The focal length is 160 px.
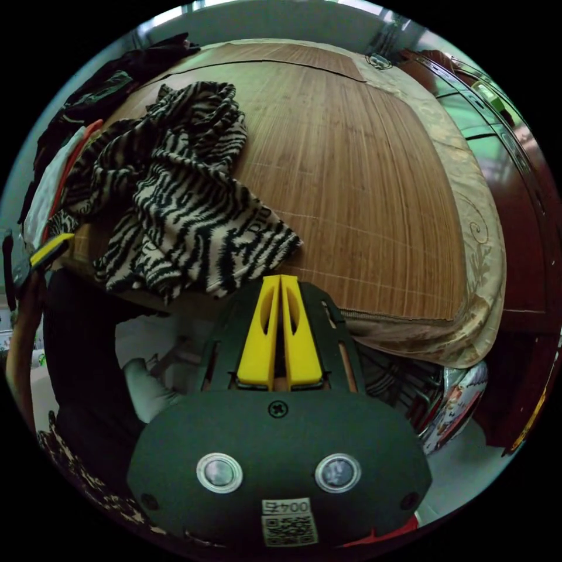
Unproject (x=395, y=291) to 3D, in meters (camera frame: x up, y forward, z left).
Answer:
(-0.006, 0.183, -0.145)

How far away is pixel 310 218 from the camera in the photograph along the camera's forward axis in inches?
7.16

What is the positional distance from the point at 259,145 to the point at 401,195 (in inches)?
8.86

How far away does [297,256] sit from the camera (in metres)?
0.179

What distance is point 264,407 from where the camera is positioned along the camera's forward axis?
0.148 ft

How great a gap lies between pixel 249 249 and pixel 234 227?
31 millimetres

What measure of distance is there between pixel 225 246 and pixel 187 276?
0.049m

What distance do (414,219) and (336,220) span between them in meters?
0.137

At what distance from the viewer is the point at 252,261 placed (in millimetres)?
160

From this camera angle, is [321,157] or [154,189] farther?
[321,157]

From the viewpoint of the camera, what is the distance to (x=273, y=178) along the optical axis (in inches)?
7.16

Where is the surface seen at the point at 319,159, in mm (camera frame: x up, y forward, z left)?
(178, 187, -51)

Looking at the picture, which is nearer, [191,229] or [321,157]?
[191,229]

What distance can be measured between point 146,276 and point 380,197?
11.88 inches

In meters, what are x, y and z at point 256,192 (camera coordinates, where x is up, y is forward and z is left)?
(0.113, 0.179, 0.032)

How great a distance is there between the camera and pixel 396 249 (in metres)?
0.185

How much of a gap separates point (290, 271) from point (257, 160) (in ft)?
0.523

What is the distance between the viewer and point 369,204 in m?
0.187

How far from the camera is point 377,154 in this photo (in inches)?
7.64

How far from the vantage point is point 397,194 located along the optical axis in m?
0.191
